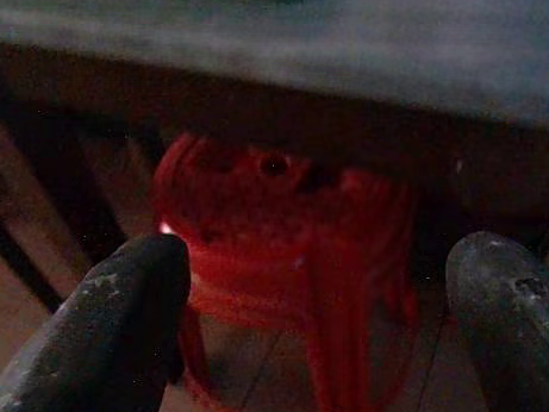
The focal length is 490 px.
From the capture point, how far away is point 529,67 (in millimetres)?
206

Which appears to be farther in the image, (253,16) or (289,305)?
(289,305)

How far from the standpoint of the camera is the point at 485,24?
0.781 ft

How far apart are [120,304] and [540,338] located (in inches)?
2.35

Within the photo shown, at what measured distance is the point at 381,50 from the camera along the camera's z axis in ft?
0.764

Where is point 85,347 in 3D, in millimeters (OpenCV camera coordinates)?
(-25, 19, 63)

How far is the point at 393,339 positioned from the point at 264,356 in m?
0.229

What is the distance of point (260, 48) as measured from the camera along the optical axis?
0.826 feet

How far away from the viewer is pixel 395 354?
82.5 centimetres

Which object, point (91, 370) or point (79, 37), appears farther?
point (79, 37)

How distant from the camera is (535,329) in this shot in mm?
66

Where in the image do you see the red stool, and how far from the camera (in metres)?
[286, 282], 0.486 metres

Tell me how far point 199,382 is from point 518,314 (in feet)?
2.598

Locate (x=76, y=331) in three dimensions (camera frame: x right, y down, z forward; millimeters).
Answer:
(-27, 17, 65)

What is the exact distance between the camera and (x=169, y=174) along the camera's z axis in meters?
0.523

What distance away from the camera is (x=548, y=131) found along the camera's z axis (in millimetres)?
219

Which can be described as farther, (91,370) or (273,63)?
(273,63)

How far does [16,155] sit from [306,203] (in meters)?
0.292
